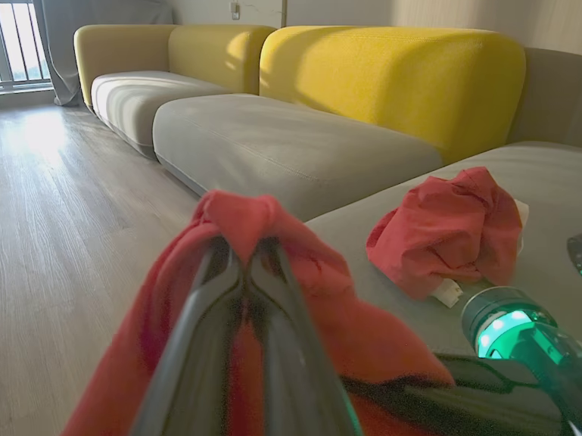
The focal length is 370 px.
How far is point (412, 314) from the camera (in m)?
0.457
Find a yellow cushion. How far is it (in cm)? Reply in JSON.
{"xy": [427, 82], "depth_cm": 115.0}
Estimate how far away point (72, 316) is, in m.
0.929
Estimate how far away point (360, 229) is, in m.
0.621
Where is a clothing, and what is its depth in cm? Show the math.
Pixel: (447, 237)
Opposite edges: (434, 177), (450, 277)
Size in the image = sqrt((450 - 434)**2 + (277 - 177)**2) = 101 px
Physical size ~ 12.8 cm
Distance = focal length * physical size / size in the image = 370 * 12.8 / 101 = 46.9 cm
